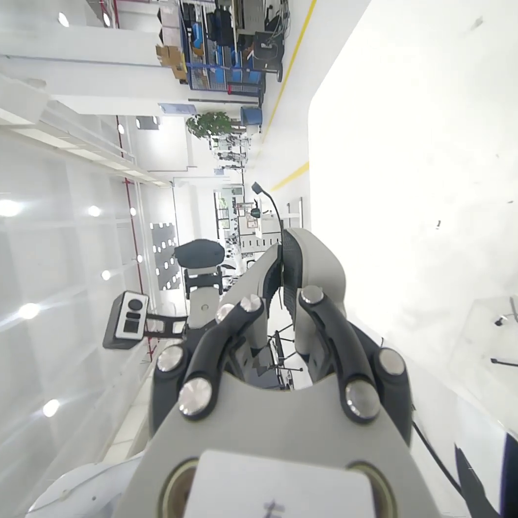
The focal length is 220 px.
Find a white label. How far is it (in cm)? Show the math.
Position in the image: (232, 484)
Edges: (193, 484), (370, 484)
Apparent span = 370 - 193 = 177 px
Physical span ≈ 3.5 cm
Depth = focal length · physical span / apparent span = 220 · 3.5 / 177 = 4.4 cm
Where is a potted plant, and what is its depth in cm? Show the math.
Position in the image: (208, 124)
Edges: (188, 129), (231, 120)
Apparent span = √((231 - 188)² + (129 - 120)²) = 44 px
Physical span ≈ 103.0 cm
Depth = focal length · physical span / apparent span = 220 · 103.0 / 44 = 515.0 cm
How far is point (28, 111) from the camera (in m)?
3.544
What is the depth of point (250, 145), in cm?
578.8
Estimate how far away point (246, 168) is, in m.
6.454
